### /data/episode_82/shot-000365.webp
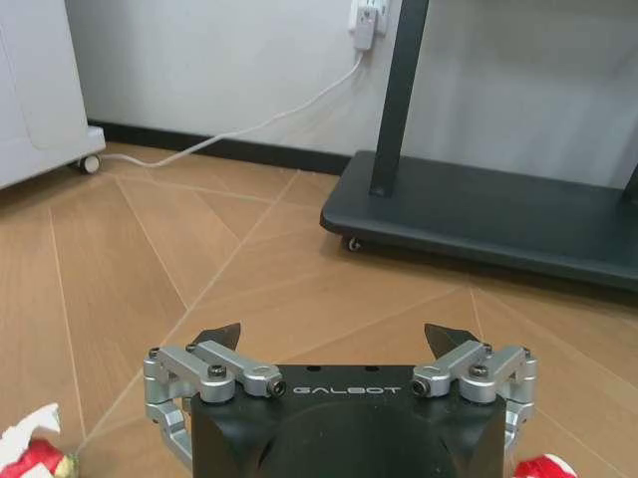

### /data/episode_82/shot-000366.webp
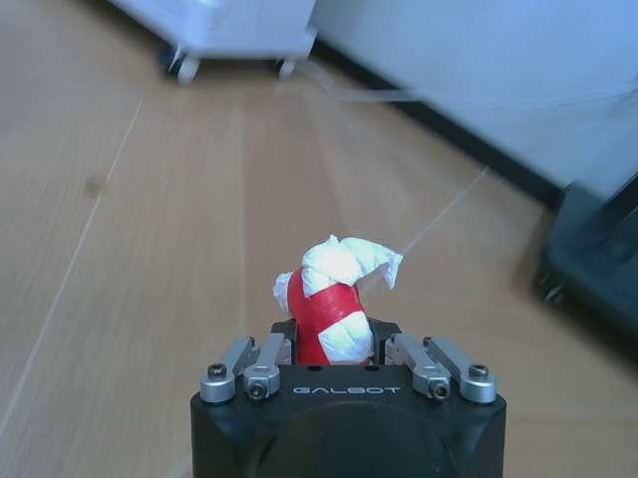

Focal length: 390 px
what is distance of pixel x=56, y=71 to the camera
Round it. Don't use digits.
fifty-one centimetres

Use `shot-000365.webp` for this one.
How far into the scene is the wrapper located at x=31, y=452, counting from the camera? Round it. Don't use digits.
thirty centimetres

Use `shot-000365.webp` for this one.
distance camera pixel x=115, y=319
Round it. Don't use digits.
fifty centimetres

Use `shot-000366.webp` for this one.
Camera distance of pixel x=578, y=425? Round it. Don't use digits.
forty centimetres

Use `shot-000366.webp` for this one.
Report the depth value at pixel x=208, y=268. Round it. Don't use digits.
thirty-six centimetres

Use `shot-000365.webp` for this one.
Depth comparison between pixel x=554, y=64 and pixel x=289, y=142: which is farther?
pixel x=289, y=142

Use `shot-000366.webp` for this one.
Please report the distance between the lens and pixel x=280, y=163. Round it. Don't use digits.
fifty-seven centimetres

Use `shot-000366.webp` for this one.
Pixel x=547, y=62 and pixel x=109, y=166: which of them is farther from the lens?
pixel x=547, y=62

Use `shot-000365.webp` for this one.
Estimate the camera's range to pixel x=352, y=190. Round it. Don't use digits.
seventy-three centimetres

